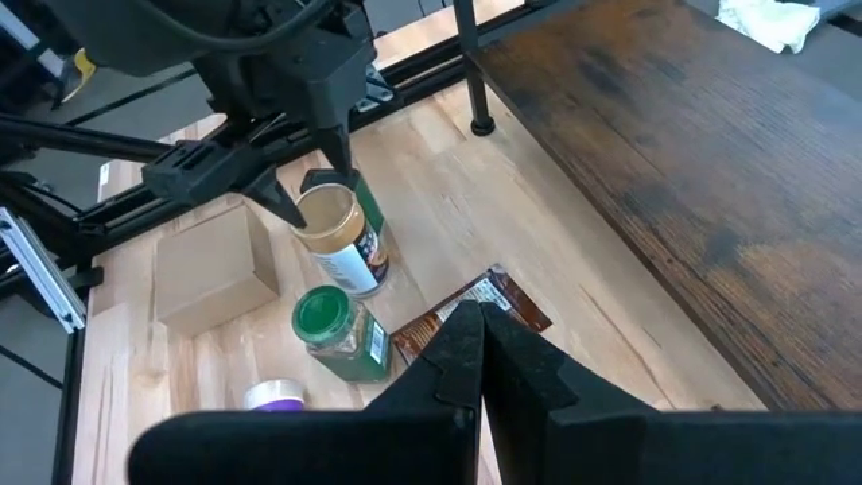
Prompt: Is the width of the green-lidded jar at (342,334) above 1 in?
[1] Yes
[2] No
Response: 1

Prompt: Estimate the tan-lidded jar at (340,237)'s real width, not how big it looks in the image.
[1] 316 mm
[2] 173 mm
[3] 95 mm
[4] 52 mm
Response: 4

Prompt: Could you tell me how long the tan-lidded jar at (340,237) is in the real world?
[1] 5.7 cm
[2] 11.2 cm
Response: 2

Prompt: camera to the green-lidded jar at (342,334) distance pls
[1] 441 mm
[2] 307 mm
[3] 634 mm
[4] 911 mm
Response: 2

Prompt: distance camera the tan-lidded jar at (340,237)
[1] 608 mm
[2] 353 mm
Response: 2

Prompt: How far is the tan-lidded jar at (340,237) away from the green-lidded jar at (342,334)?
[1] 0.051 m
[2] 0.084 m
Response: 2

